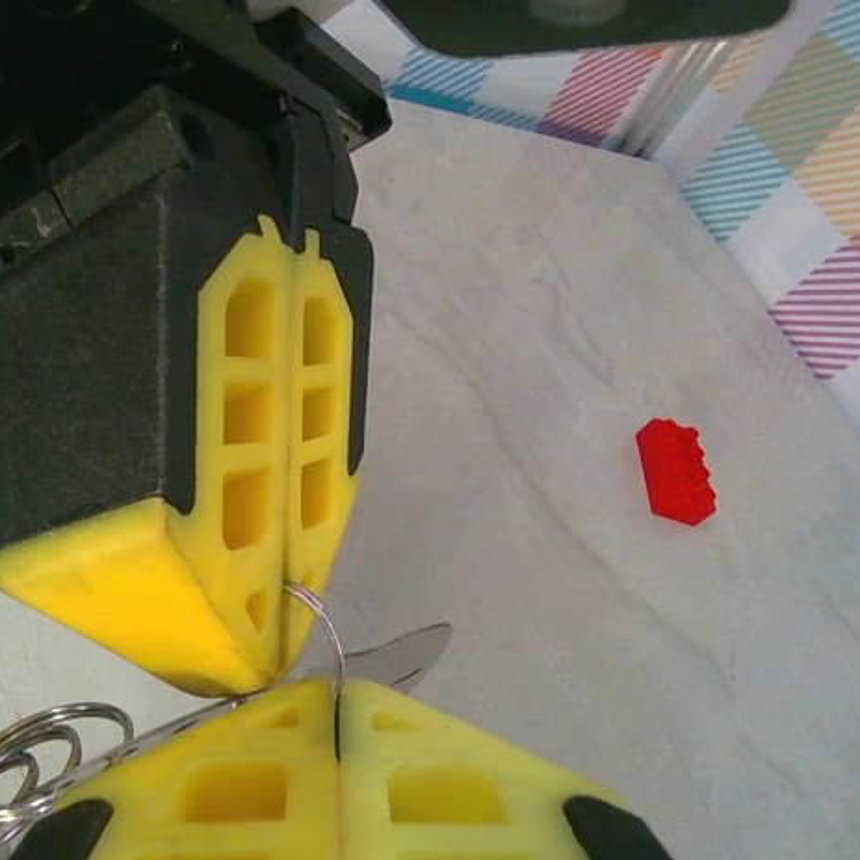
Based on the photo, the length of the red block located at (675, 470) is estimated at 0.069 m.
To fit around the red block located at (675, 470), the fingers should spread 0.037 m.
